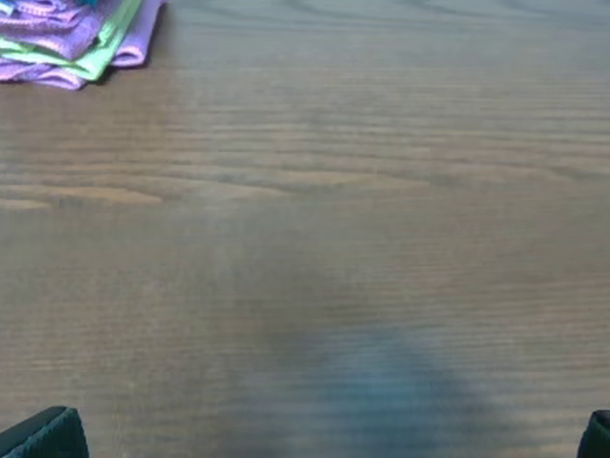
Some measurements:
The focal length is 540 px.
Seen from the camera, the point at [576, 27] lies at a depth of 0.47 m.
Measured point to point, the point at [590, 20] and the point at [462, 174] are 0.27 m apart.
The depth of the point at [511, 419] is 0.22 m.
Of the point at [177, 220] and the point at [590, 20], the one nearer the lens is the point at [177, 220].
